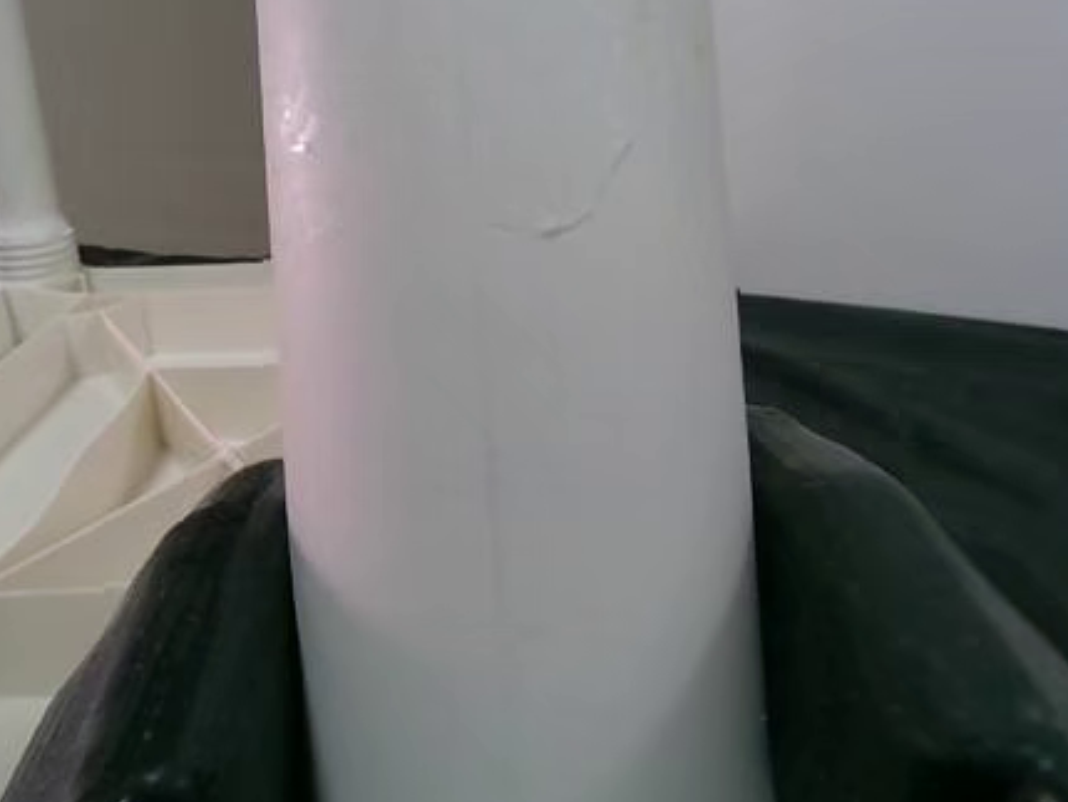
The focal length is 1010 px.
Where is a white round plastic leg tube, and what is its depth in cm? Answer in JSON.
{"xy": [517, 438], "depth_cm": 6.7}
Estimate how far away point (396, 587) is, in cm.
6.8
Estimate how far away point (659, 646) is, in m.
0.067
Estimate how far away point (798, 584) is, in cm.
6.6
